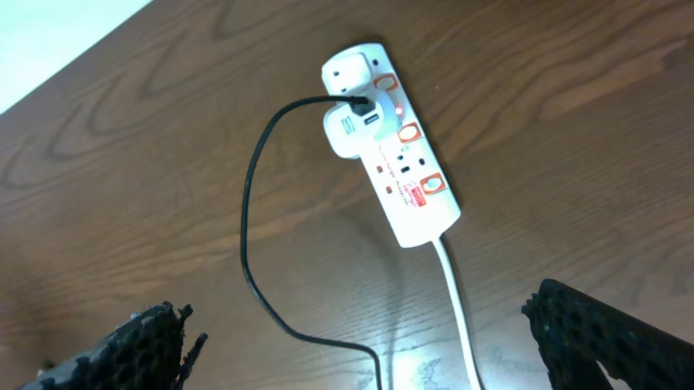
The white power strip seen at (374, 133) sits 31.7 cm from the camera.
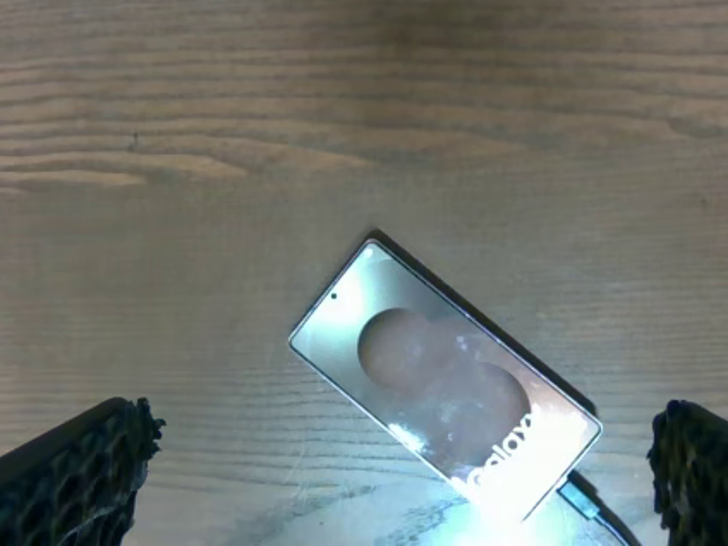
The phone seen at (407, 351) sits 30.3 cm from the camera.
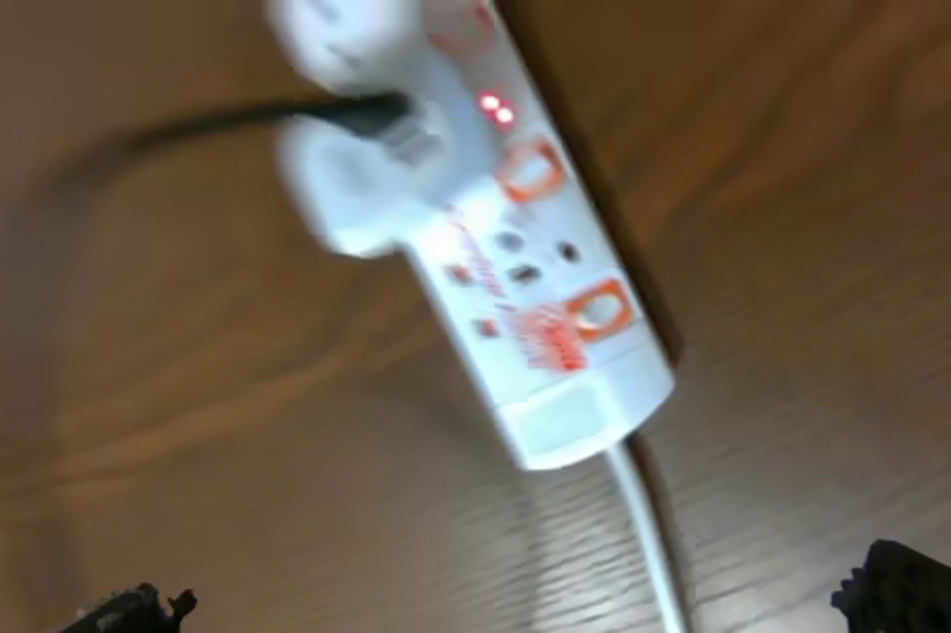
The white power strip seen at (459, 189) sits 22.1 cm from the camera.
